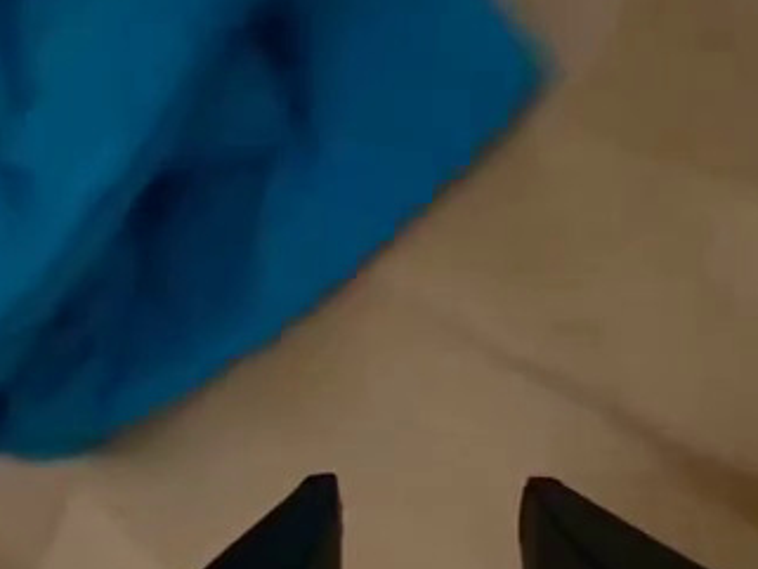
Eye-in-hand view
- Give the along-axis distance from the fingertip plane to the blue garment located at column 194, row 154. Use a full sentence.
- The remaining forward travel before the fingers are even with the blue garment located at column 194, row 154 is 83 millimetres.
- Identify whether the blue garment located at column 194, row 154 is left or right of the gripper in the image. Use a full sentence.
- The blue garment located at column 194, row 154 is positioned to the gripper's left.
